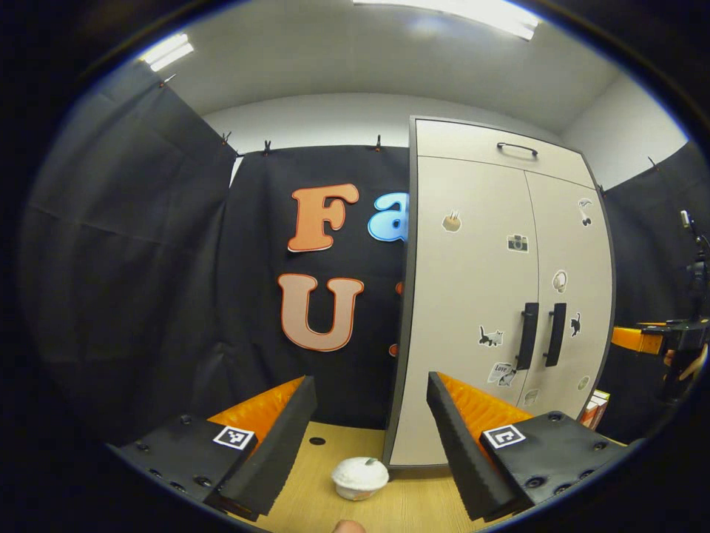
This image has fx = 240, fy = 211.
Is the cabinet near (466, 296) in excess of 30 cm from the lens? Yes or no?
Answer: yes
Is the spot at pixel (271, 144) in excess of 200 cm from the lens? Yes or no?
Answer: no
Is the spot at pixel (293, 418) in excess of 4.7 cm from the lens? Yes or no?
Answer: yes
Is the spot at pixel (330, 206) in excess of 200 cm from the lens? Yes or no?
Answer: no
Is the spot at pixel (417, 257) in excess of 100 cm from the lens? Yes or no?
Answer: no
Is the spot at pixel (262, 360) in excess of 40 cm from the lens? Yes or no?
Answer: yes
